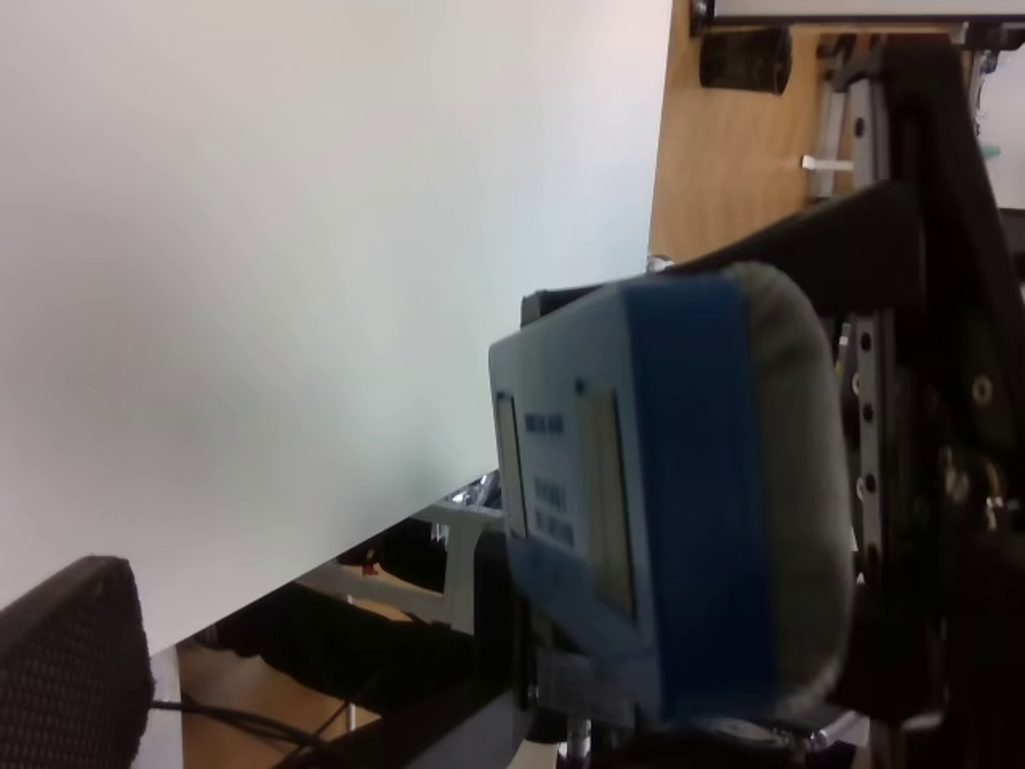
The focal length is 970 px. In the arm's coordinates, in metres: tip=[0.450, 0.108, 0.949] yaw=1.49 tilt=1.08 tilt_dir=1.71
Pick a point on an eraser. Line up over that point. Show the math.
Eraser: at (691, 499)
Spot straight below the gripper: left of the image
Offset right in the image ≈ -0.006 m (measured in the arm's xy plane; from this camera angle, the point appears right of the landing spot)
Offset up in the image ≈ 0.019 m
Image right, in the arm's axes = (cos(yaw), sin(yaw)) = (cos(1.49), sin(1.49)) = (0.081, 0.997)
Image up, in the arm's axes = (-sin(yaw), cos(yaw)) = (-0.997, 0.081)
Move = offset right × image right + offset up × image up = -0.006 × (0.081, 0.997) + 0.019 × (-0.997, 0.081) = (-0.019, -0.004) m
Goal = tip + move = (0.450, 0.108) + (-0.019, -0.004) = (0.431, 0.104) m
Distance to move = √((-0.019)² + (-0.004)²) = 0.019 m
Already lined up (within 0.02 m)? 0.019 < 0.02, so yes
